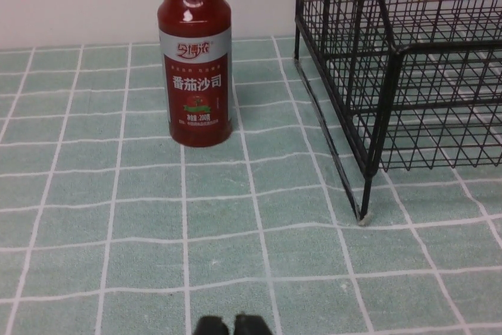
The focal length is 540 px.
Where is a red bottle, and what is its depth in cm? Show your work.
Pixel: (193, 19)
Edges: (164, 73), (230, 72)
Span in the image = sqrt((230 - 164)^2 + (73 - 72)^2) = 66 px
Physical span: about 4.7 cm
Distance from the camera = focal length * physical span / span in the image = 540 * 4.7 / 66 = 38.5 cm
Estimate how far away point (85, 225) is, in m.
0.346
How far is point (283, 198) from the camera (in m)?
0.361
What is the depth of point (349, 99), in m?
0.356
